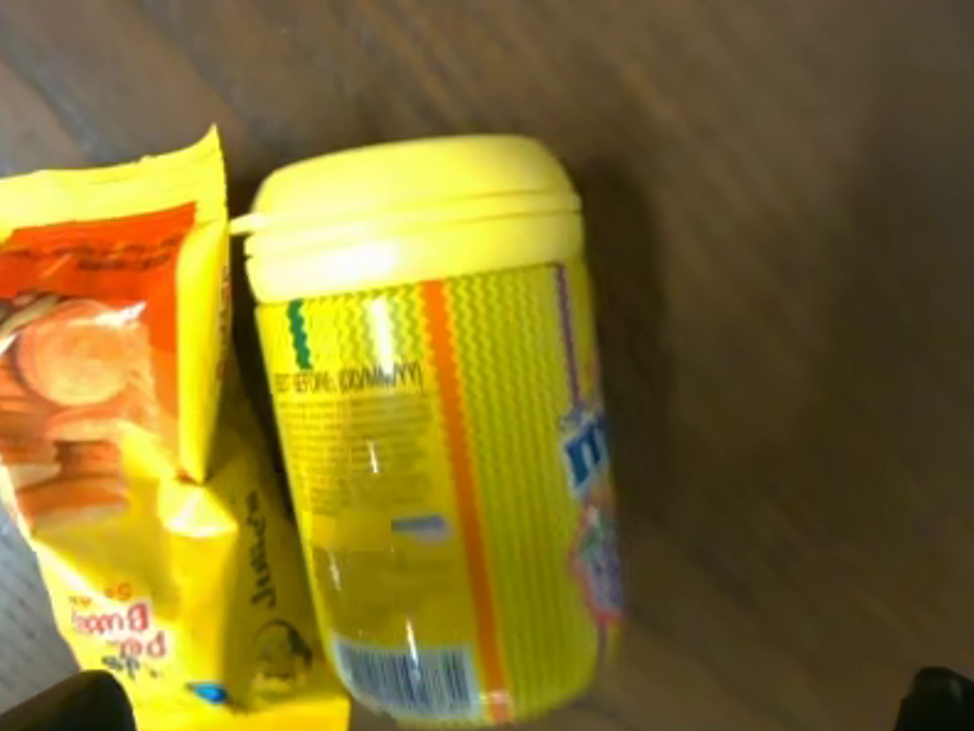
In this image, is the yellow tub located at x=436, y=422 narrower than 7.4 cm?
yes
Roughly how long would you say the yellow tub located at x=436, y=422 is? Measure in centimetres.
9.2
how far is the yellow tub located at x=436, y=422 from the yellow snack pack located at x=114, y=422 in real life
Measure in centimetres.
5.7
